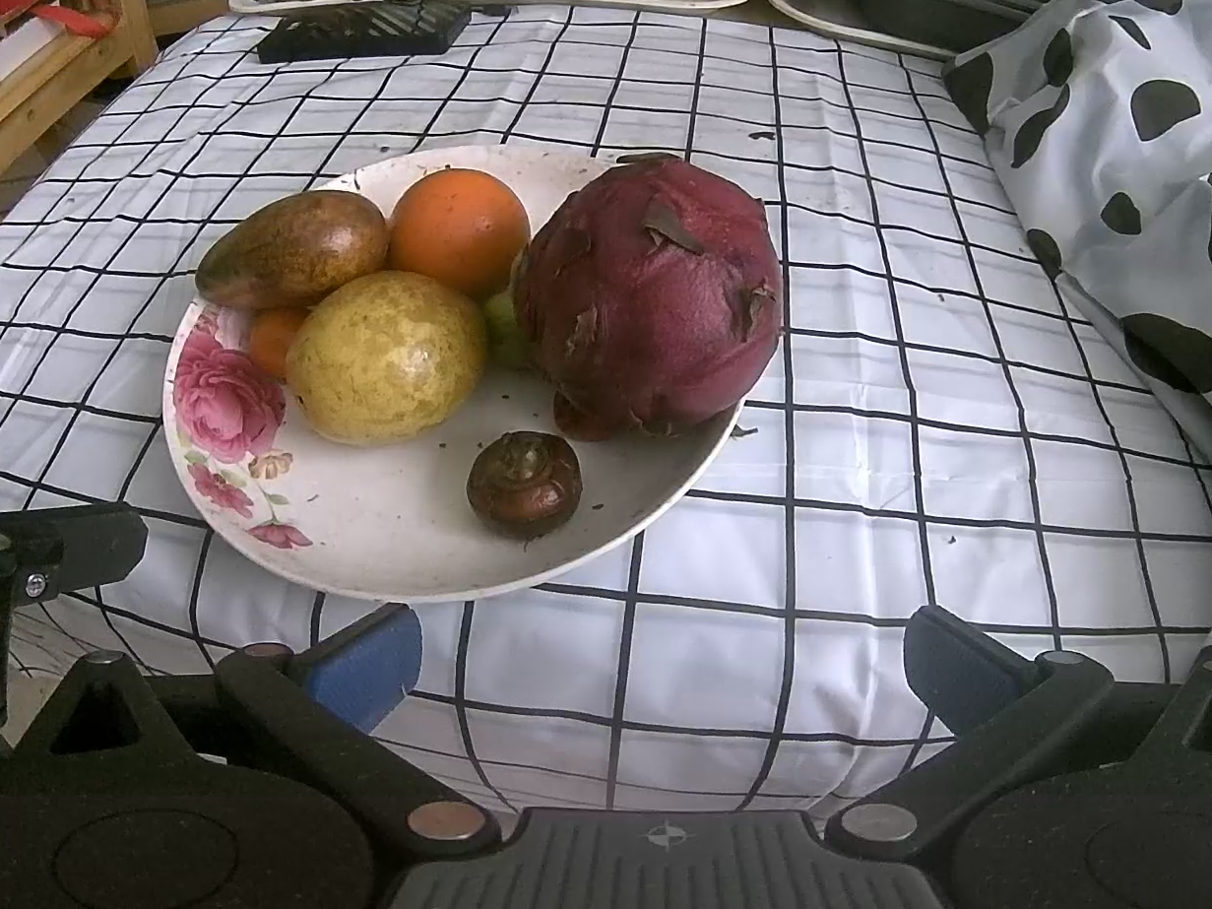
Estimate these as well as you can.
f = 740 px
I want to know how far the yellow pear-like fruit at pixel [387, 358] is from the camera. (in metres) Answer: 0.195m from the camera.
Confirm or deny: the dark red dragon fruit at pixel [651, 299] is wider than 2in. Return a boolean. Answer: true
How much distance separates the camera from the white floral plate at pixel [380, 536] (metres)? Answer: It's about 0.210m away.
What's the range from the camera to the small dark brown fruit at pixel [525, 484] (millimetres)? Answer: Depth: 203mm.
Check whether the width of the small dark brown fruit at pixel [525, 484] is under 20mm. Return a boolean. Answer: false
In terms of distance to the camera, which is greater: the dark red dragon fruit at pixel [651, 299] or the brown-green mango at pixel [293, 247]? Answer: The brown-green mango is further away.
